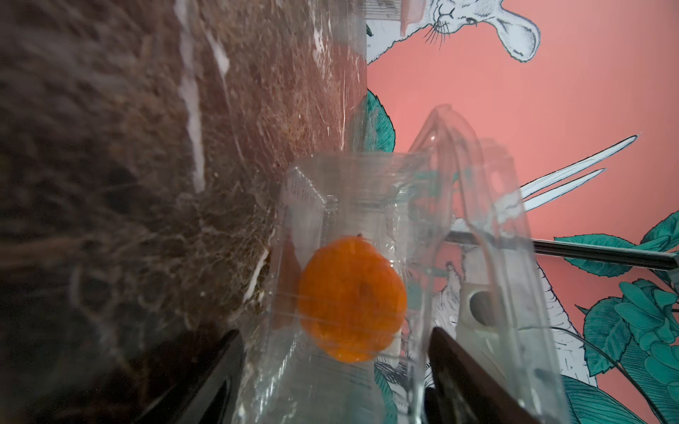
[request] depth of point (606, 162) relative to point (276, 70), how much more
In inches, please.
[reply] Point (606, 162) is 17.1 in farther back.
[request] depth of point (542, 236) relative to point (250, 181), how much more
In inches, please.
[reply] Point (542, 236) is 28.1 in farther back.
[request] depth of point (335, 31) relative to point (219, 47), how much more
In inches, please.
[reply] Point (335, 31) is 5.0 in farther back.
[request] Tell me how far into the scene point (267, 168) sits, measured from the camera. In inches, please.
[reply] Estimated at 4.6 in.
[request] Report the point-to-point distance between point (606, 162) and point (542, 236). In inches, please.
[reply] Best guess: 13.4 in.
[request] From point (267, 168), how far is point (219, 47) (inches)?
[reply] About 2.0 in, straight-line.
